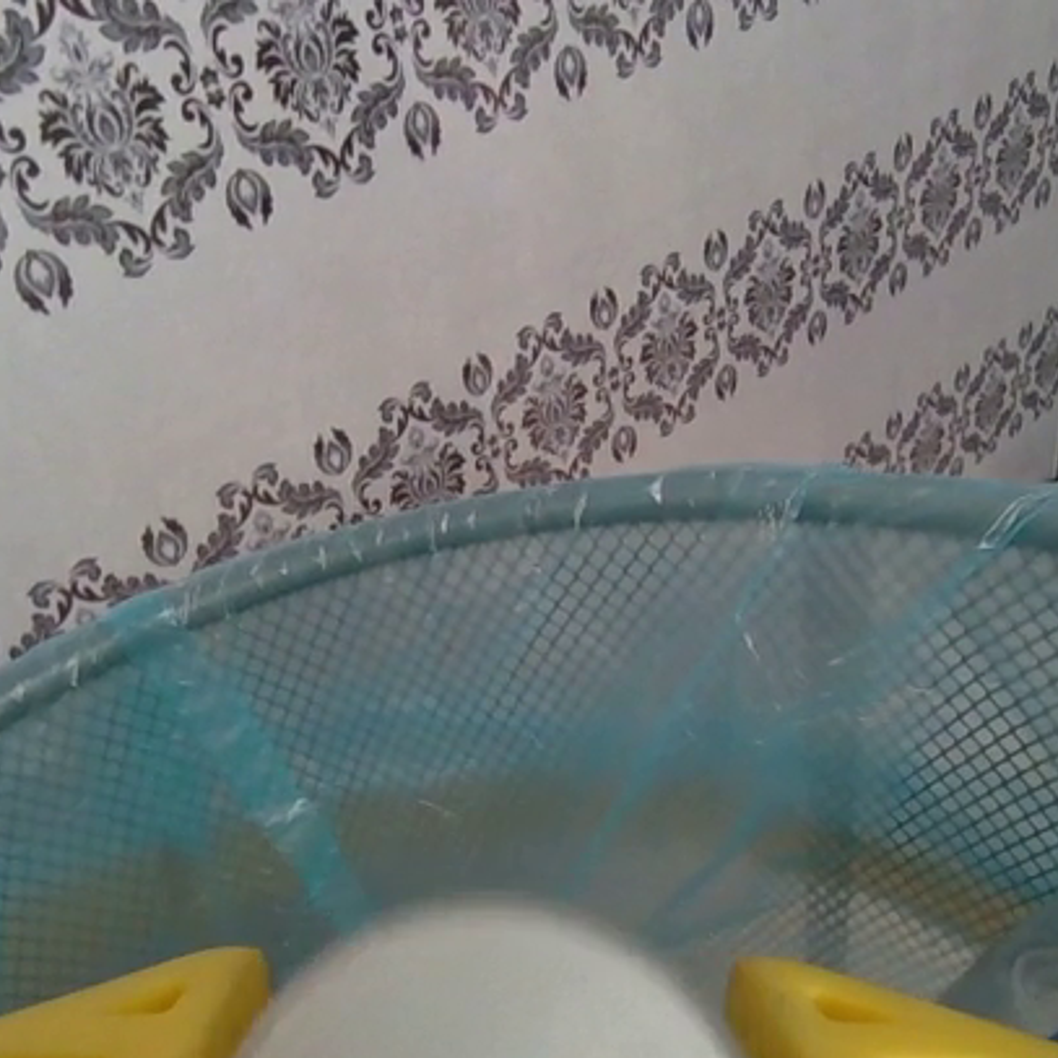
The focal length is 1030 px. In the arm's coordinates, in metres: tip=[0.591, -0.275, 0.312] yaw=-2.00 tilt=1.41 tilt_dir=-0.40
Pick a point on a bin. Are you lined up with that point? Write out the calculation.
Bin: at (534, 651)
Going straight down, the gripper lands at: (498, 1005)
Error right in the picture ≈ 0.002 m
Error up in the picture ≈ 0.085 m
Picture right, in the arm's axes = (cos(yaw), sin(yaw)) = (cos(-2.00), sin(-2.00)) = (-0.416, -0.909)
Picture up, in the arm's axes = (-sin(yaw), cos(yaw)) = (0.909, -0.416)
Move = error right × picture right + error up × picture up = 0.002 × (-0.416, -0.909) + 0.085 × (0.909, -0.416) = (0.076, -0.037) m
New position = tip + move = (0.591, -0.275) + (0.076, -0.037) = (0.667, -0.312) m
Length of the move = √(0.076² + (-0.037)²) = 0.085 m
Lined up (within 0.02 m)? 0.085 ≥ 0.02, so no
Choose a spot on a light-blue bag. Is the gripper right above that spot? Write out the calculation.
Light-blue bag: at (716, 755)
Going straight down, the gripper lands at: (498, 1005)
Error right in the picture ≈ 0.030 m
Error up in the picture ≈ 0.080 m
Picture right, in the arm's axes = (cos(yaw), sin(yaw)) = (cos(-2.00), sin(-2.00)) = (-0.416, -0.909)
Picture up, in the arm's axes = (-sin(yaw), cos(yaw)) = (0.909, -0.416)
Move = error right × picture right + error up × picture up = 0.030 × (-0.416, -0.909) + 0.080 × (0.909, -0.416) = (0.060, -0.061) m
New position = tip + move = (0.591, -0.275) + (0.060, -0.061) = (0.651, -0.336) m
Length of the move = √(0.060² + (-0.061)²) = 0.086 m
Lined up (within 0.02 m)? 0.086 ≥ 0.02, so no
